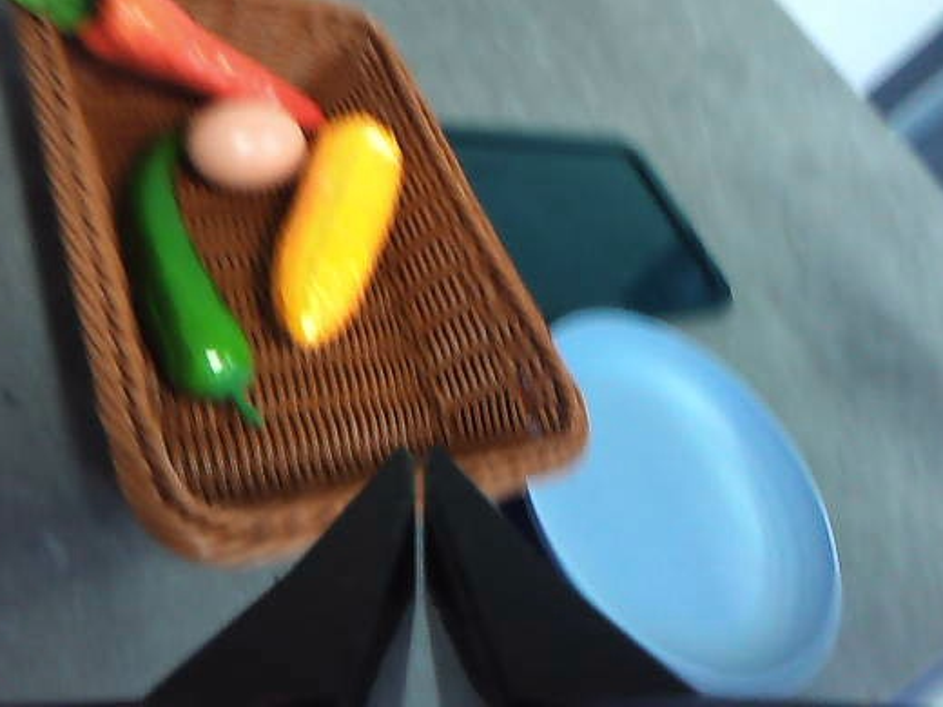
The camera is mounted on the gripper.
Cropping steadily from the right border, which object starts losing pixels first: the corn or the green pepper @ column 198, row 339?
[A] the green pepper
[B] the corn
B

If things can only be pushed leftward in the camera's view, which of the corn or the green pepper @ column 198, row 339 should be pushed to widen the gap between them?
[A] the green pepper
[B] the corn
A

